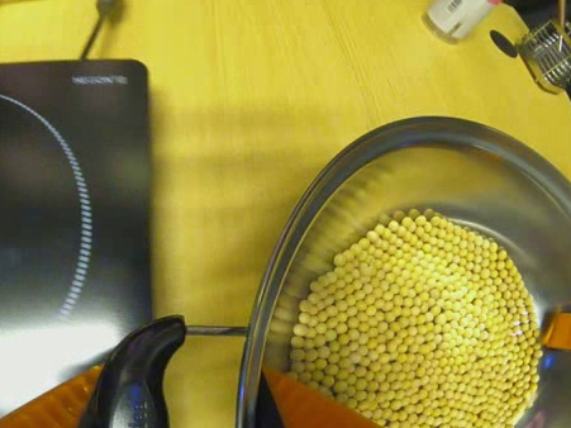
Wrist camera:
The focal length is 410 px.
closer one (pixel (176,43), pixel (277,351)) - Pixel (277,351)
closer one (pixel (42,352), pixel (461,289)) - Pixel (42,352)
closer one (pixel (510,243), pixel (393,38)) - Pixel (510,243)
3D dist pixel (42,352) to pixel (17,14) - 33 cm
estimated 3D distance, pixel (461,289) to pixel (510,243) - 5 cm
